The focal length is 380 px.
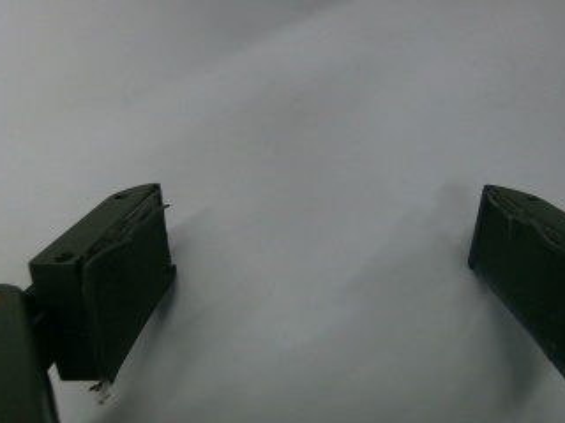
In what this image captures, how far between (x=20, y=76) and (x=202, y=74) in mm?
62

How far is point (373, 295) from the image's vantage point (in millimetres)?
98

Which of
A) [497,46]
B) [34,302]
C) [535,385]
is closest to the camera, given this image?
[34,302]

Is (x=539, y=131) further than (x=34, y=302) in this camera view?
Yes

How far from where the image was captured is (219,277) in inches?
3.97

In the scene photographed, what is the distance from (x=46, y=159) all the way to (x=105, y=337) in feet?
0.25

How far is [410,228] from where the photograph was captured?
10.6 centimetres

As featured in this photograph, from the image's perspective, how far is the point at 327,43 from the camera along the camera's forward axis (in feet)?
0.45

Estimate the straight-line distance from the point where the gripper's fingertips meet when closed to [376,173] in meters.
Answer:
0.02

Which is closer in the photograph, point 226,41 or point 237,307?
point 237,307

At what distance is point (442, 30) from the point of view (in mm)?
140

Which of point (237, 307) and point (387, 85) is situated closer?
point (237, 307)

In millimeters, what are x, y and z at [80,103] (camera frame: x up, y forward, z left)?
(36, 127, 66)

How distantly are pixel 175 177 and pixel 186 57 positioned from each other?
4.9cm

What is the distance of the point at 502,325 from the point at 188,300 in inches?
3.14

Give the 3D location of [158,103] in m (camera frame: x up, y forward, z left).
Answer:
(0.036, 0.127, 0.041)

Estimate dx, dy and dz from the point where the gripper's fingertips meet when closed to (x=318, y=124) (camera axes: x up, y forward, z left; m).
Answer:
(0.030, 0.011, 0.002)

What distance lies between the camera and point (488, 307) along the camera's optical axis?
96 mm

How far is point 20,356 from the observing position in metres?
0.05

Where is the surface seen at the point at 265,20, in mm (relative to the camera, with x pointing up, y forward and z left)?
(72, 143, 6)

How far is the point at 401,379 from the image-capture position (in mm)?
89

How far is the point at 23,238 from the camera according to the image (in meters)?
0.11

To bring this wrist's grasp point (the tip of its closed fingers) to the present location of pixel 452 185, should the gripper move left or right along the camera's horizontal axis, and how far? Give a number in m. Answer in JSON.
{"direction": "right", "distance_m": 0.036}

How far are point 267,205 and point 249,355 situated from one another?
40 mm

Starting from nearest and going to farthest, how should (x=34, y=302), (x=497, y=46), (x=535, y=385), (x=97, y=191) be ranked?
(x=34, y=302) < (x=535, y=385) < (x=97, y=191) < (x=497, y=46)

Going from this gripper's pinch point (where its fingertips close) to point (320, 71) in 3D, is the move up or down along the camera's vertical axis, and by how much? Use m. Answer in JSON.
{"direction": "up", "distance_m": 0.050}

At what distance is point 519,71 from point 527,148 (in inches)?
1.32
